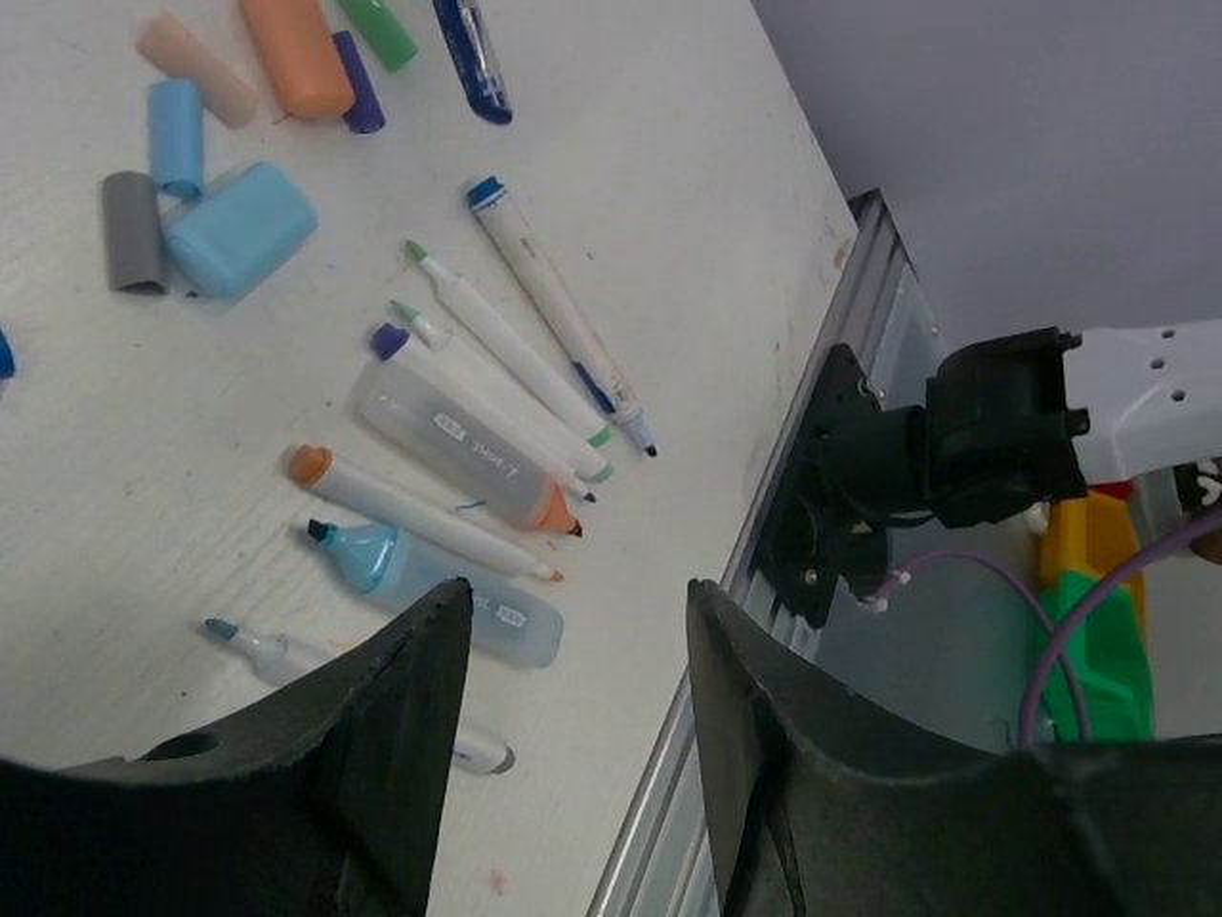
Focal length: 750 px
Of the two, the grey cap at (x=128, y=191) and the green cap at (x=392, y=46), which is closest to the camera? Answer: The grey cap is closer.
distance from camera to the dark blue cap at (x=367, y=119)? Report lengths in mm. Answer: I'd estimate 252 mm.
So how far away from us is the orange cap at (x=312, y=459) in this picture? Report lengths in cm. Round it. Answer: The depth is 22 cm.
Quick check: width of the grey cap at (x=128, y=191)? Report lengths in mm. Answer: 13 mm wide.
